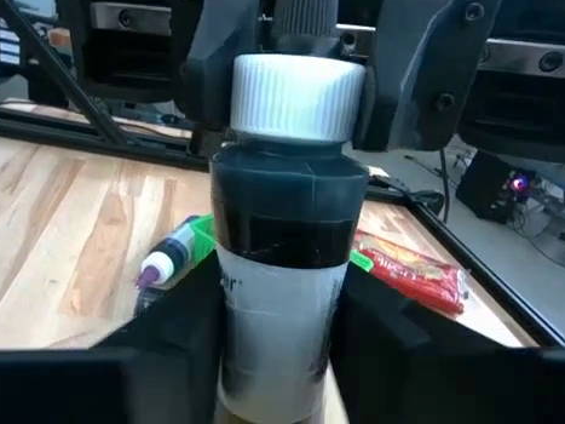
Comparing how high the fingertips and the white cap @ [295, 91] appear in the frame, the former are lower.
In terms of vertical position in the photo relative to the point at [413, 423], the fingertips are further up.
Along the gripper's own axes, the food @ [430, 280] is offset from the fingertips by 209 millimetres to the right, 191 millimetres down and 301 millimetres forward.
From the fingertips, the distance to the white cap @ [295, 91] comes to 54 millimetres.
